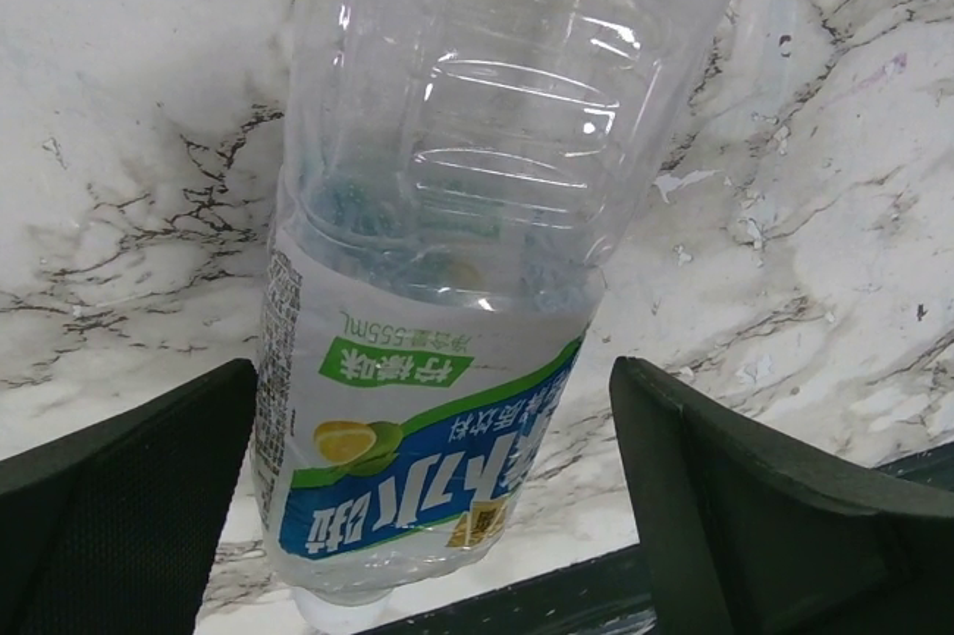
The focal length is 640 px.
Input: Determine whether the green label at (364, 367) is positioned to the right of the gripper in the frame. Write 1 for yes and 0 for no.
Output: 0
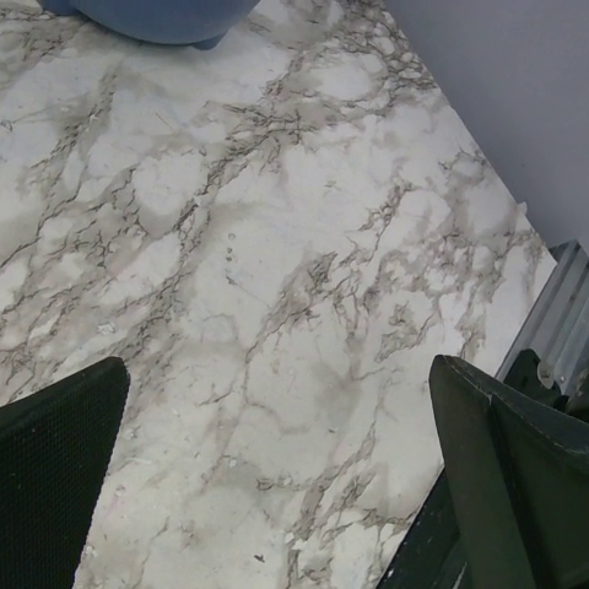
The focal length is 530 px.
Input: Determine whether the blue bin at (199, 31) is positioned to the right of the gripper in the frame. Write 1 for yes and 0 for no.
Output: 0
